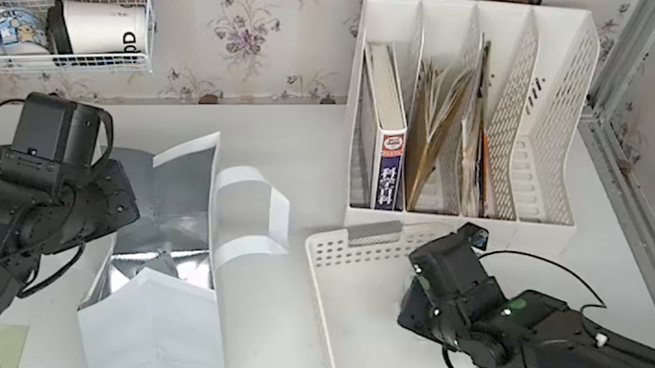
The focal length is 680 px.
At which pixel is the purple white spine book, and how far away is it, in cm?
(385, 83), 90.8 cm
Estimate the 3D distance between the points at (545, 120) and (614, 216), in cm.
18.5
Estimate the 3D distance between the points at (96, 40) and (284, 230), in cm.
38.5
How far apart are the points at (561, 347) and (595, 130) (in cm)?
76.0
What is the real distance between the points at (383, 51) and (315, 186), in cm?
27.5
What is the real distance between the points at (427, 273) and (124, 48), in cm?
52.8
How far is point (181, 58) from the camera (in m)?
1.205
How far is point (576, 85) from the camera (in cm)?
99.9
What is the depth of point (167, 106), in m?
1.252
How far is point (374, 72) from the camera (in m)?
0.920
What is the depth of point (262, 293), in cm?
97.7
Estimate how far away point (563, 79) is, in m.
1.043
